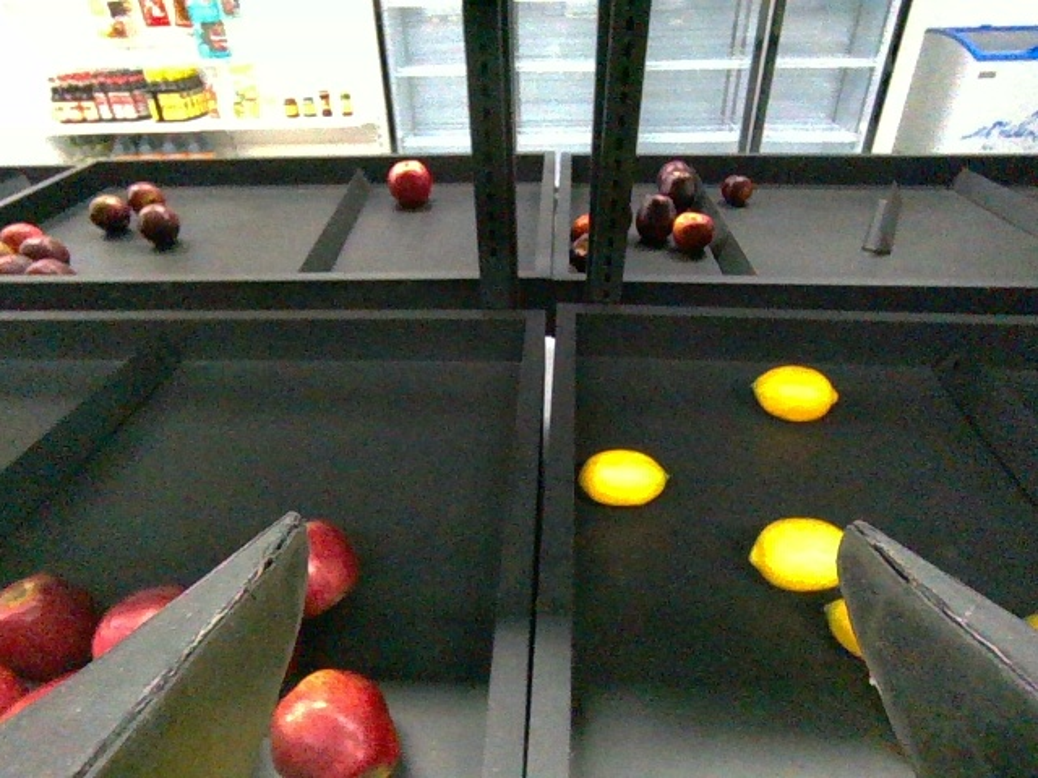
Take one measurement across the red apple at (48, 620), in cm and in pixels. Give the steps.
Actual size ≈ 8.4 cm
Edge pixels: (48, 574), (48, 679)
Apparent size = 679 − 574 = 105 px
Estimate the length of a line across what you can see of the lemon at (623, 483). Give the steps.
Actual size ≈ 5.9 cm
Edge pixels: (623, 449), (623, 506)
Apparent size = 506 − 449 = 57 px
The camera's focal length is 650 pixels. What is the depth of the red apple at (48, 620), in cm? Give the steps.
Distance from the camera = focal length × actual size ÷ apparent size = 650 × 8.4 ÷ 105 = 52.0 cm
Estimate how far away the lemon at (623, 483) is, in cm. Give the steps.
Distance from the camera = focal length × actual size ÷ apparent size = 650 × 5.9 ÷ 57 = 67.3 cm
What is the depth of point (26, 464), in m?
0.70
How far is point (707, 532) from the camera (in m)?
0.64
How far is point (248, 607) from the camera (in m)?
0.08
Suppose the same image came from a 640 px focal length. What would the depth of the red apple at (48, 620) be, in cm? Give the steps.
Distance from the camera = focal length × actual size ÷ apparent size = 640 × 8.4 ÷ 105 = 51.2 cm
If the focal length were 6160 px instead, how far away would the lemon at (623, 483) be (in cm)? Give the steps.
Distance from the camera = focal length × actual size ÷ apparent size = 6160 × 5.9 ÷ 57 = 637.6 cm
